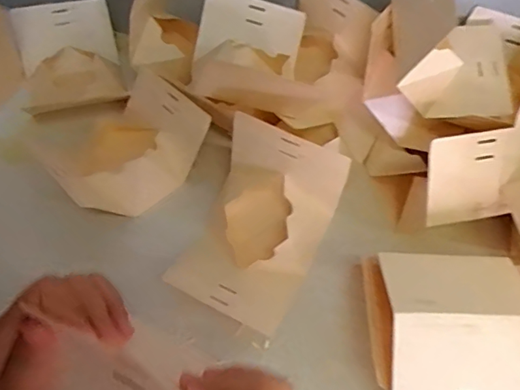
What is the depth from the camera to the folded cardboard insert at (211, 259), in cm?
49.7
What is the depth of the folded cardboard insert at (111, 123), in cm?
60.3
